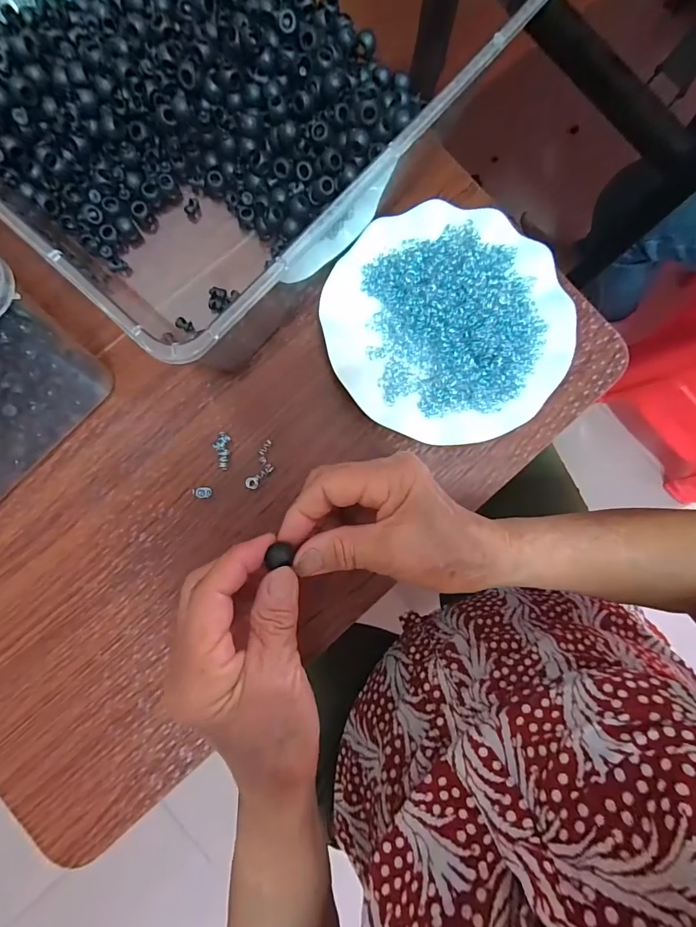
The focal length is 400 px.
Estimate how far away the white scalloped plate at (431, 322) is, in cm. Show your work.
Endpoints: (319, 322), (577, 322)
Actual span ≈ 20.2 cm
Span in pixels = 577 − 319 = 258 px
Distance = focal length × actual span ÷ span in pixels = 400 × 20.2 ÷ 258 = 31.3 cm
